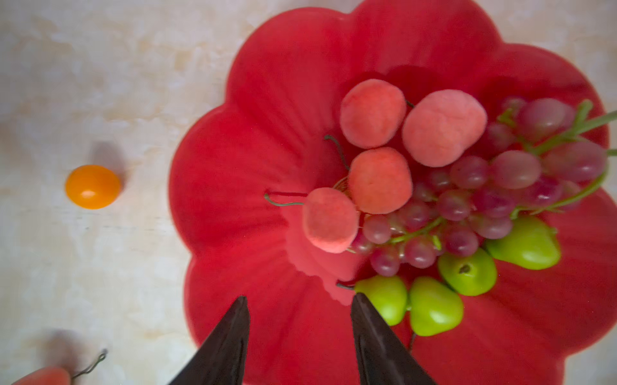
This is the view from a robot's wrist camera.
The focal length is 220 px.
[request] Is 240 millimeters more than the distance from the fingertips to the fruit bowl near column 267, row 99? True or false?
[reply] true
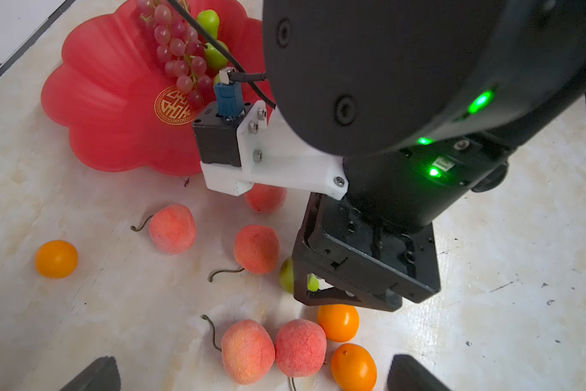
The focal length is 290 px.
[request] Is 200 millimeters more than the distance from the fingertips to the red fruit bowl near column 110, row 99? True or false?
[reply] false
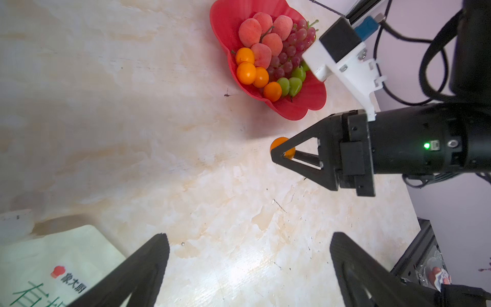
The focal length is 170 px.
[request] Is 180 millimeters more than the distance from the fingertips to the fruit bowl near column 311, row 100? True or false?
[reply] false
